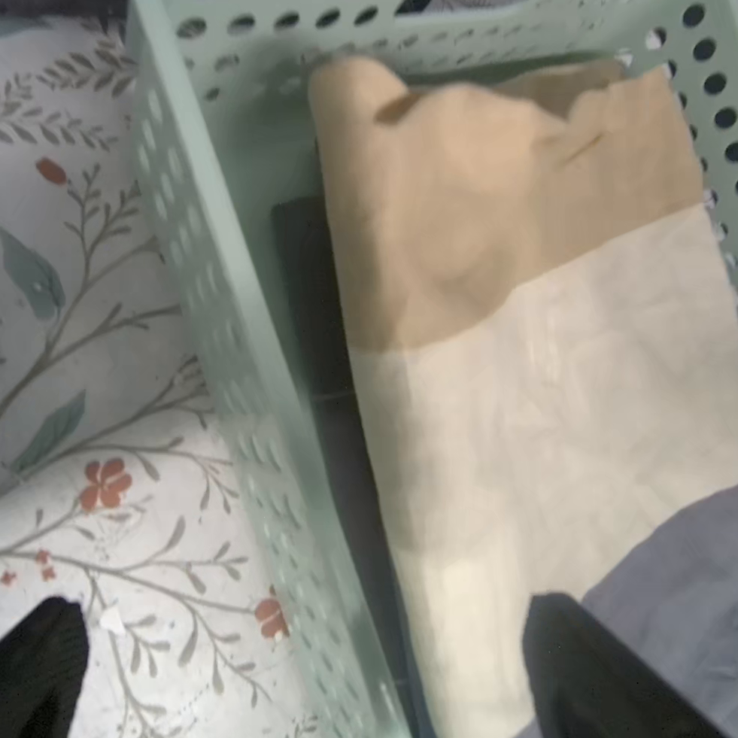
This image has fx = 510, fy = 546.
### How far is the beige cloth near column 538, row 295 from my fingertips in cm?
Approximately 13.4 cm

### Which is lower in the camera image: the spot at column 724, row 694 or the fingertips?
The spot at column 724, row 694

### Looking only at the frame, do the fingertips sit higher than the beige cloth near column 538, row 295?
No

